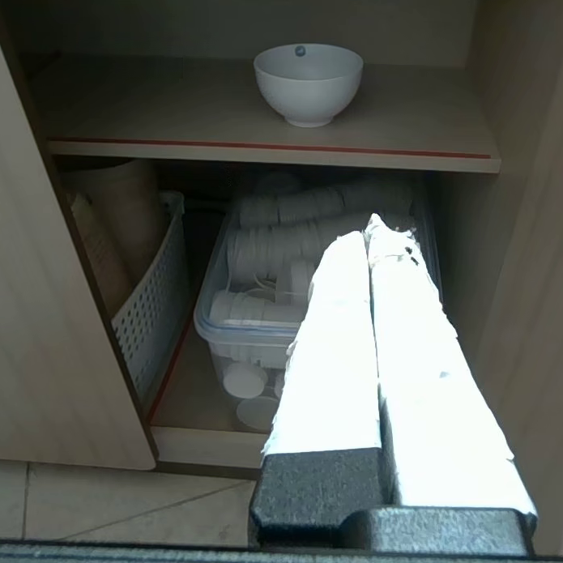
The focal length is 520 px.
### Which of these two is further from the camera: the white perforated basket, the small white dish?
the white perforated basket

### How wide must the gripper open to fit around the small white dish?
10.8 cm

